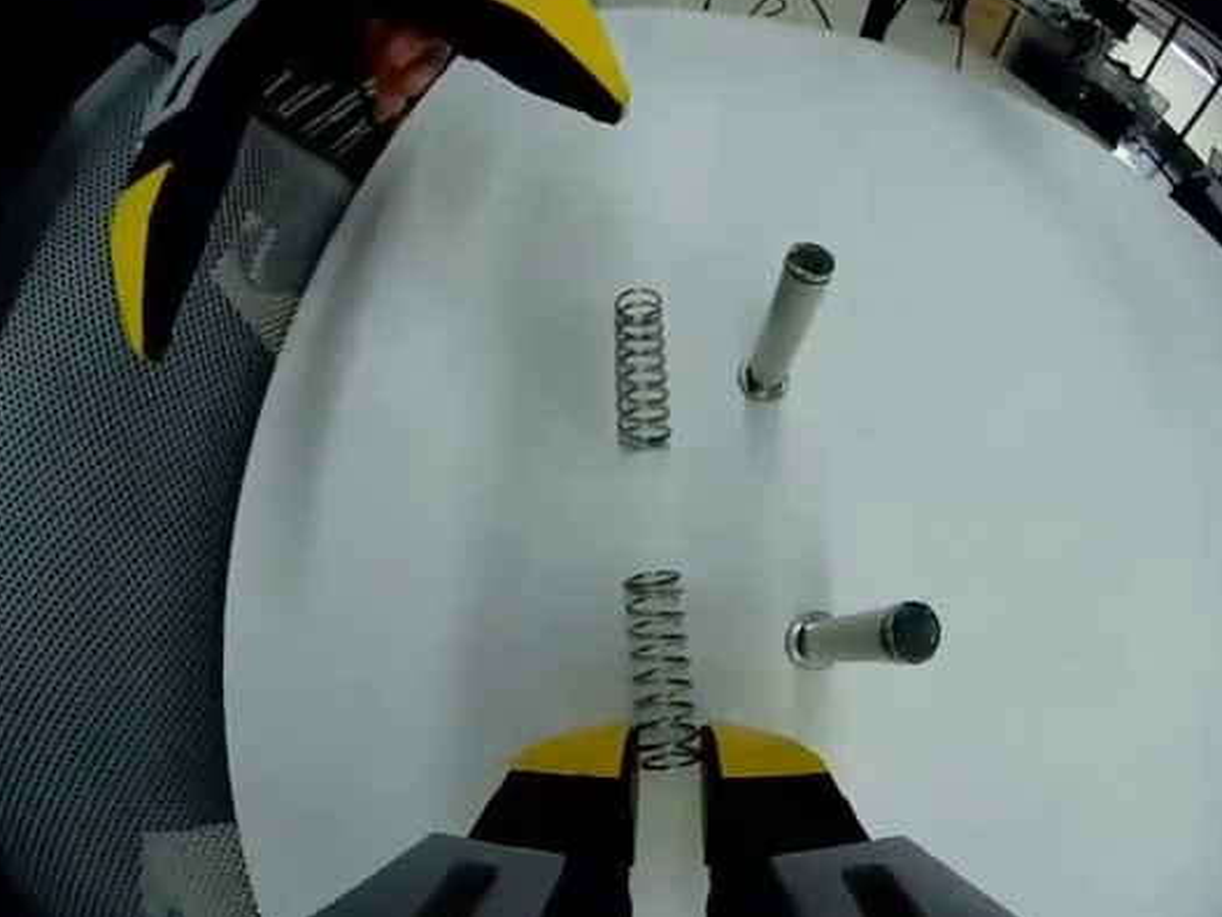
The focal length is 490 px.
Centring the small metal pin at (899, 636) horizontally in the photo means moving it to the left.
The small metal pin at (899, 636) sits, compared with the spring at (666, 724), to the right in the photo.
toward the spring at (666, 724), the camera-relative depth direction for the small metal pin at (899, 636): farther
